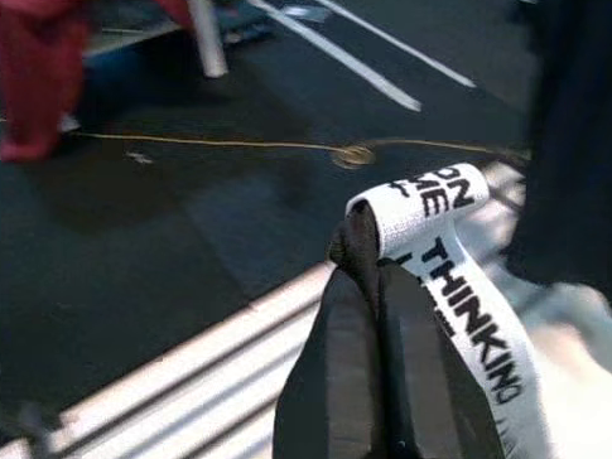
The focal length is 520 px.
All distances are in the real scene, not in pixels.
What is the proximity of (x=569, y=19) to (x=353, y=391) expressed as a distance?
2.184 ft

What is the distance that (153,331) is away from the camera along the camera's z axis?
37.64 inches

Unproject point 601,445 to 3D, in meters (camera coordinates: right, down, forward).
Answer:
(0.457, 0.335, 0.772)

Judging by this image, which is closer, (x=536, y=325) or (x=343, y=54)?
(x=536, y=325)

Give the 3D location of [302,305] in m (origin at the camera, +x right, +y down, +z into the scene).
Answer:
(-0.006, 0.144, 0.971)

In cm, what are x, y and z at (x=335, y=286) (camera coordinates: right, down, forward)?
(0.5, 1.0, 8.7)

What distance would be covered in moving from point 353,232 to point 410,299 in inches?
1.00

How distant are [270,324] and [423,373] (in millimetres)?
899

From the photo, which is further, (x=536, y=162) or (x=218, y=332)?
(x=218, y=332)

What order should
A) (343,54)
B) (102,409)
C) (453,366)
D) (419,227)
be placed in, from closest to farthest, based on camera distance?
1. (453,366)
2. (419,227)
3. (102,409)
4. (343,54)

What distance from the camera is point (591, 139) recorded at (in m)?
0.63

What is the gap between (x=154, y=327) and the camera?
962 mm

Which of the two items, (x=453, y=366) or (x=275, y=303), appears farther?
(x=275, y=303)

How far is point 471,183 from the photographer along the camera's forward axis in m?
0.12

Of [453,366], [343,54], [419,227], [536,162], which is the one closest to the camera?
[453,366]

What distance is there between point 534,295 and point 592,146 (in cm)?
39.5

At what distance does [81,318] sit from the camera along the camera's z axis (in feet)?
3.23

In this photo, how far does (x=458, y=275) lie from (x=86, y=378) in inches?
36.02

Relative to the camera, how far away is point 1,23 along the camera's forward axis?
1.07m

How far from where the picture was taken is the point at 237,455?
80.0cm

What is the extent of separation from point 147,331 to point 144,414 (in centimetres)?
15.7

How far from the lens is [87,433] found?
32.81 inches

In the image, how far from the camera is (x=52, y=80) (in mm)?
1141
